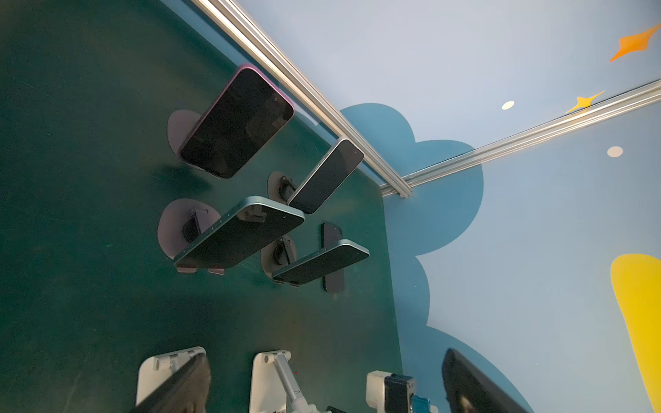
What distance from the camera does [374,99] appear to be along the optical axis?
1.707 feet

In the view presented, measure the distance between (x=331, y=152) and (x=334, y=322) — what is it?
1.073ft

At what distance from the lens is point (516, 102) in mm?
552

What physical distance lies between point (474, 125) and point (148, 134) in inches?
28.21

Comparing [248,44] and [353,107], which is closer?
[248,44]

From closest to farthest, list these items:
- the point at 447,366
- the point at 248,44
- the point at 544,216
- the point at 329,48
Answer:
1. the point at 447,366
2. the point at 248,44
3. the point at 329,48
4. the point at 544,216

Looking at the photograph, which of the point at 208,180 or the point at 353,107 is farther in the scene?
the point at 353,107

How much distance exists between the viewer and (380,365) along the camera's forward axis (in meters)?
0.61

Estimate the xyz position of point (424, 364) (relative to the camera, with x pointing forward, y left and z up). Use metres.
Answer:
(0.703, -0.299, -0.386)

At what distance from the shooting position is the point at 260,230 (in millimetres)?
227

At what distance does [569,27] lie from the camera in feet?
1.33

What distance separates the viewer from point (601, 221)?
21.74 inches

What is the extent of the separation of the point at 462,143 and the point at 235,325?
73.0cm

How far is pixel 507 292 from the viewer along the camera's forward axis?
62.5 cm

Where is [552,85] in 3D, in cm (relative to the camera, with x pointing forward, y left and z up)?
(51.5, -50.1, 29.7)

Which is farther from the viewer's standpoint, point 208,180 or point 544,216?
point 544,216

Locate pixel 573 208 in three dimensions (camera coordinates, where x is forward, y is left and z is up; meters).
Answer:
(0.583, -0.625, 0.049)

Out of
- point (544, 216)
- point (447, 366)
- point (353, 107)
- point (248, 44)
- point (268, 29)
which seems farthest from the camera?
point (544, 216)

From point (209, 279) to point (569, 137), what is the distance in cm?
90.3

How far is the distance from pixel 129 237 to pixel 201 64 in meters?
0.28

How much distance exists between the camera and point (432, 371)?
687mm

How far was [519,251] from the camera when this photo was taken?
62.8cm

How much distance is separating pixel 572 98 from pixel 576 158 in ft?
0.47
